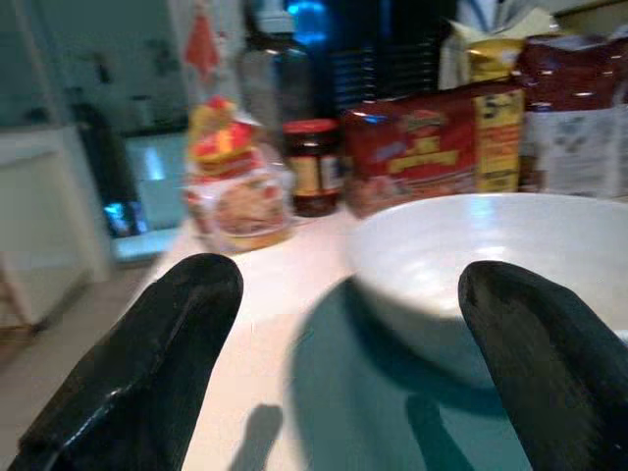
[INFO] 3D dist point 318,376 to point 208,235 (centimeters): 21.9
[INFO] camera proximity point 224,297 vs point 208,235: point 224,297
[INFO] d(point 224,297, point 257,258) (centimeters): 28.2
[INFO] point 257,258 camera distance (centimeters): 37.0
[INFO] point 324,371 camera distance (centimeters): 19.1
